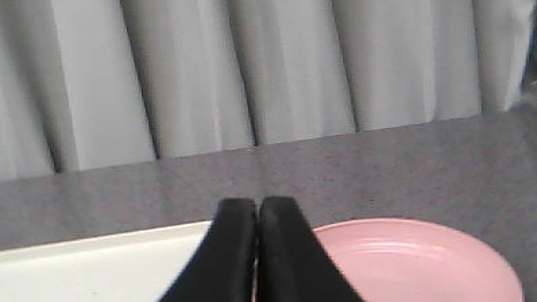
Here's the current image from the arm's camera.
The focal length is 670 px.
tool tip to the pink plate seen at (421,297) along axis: 29.3 centimeters
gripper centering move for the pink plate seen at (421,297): 12.0 centimeters right, then 25.0 centimeters down
